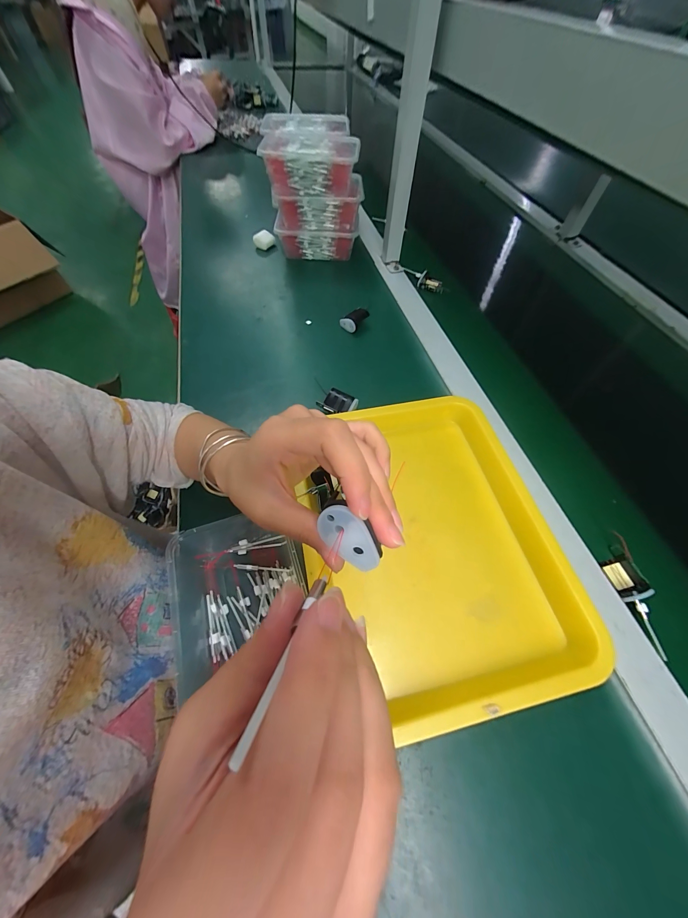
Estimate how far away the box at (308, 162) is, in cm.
55.6
